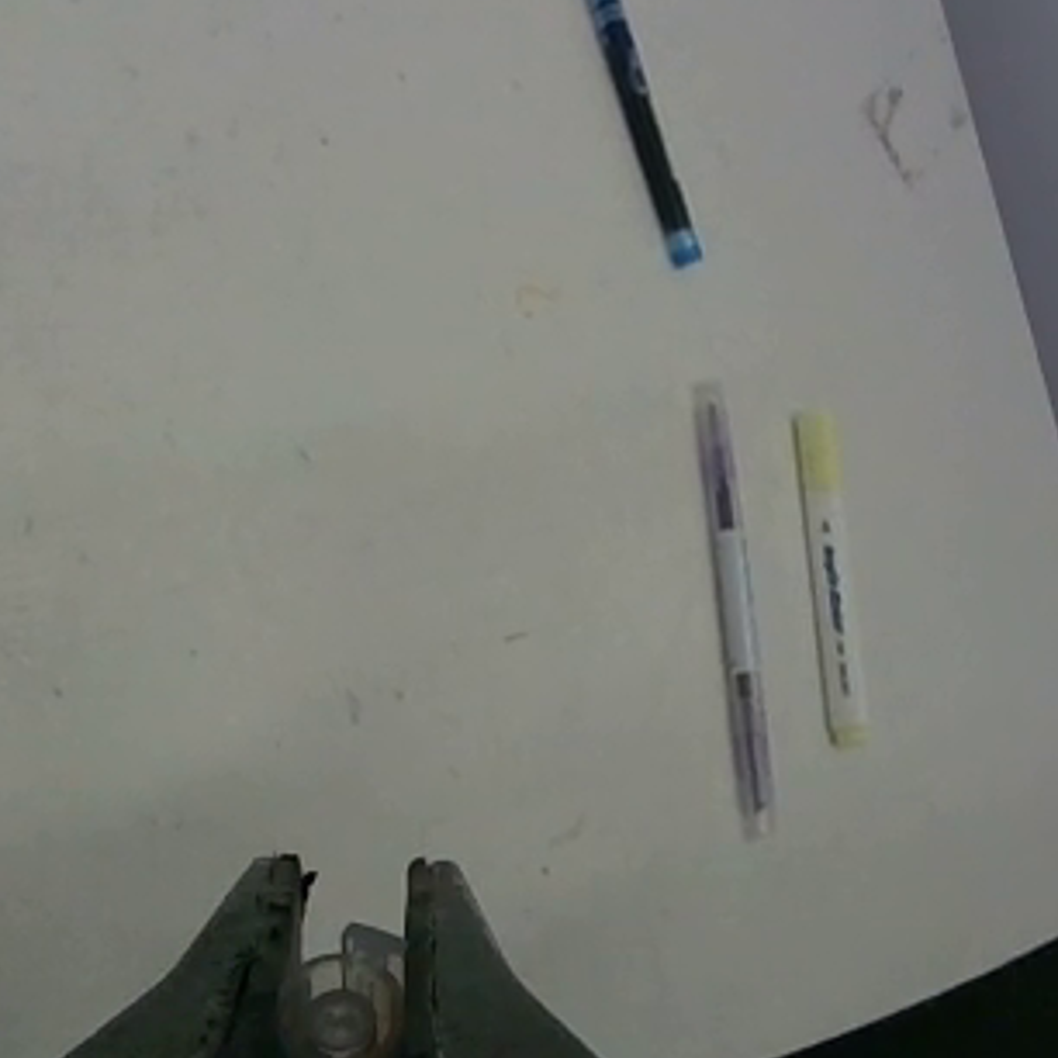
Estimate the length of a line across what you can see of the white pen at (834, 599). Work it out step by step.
True size ≈ 12.5 cm
Opposite edges: (813, 412), (851, 745)
Size in pixels = √((851 - 813)² + (745 - 412)²) = 335 px
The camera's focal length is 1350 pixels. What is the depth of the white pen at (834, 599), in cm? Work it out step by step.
Distance = focal length · true size / size in pixels = 1350 · 12.5 / 335 = 50.4 cm
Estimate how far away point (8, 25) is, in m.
0.31
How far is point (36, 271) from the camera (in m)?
0.31
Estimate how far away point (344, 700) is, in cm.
34.3
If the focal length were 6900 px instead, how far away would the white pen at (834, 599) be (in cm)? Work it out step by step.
Distance = focal length · true size / size in pixels = 6900 · 12.5 / 335 = 257.5 cm
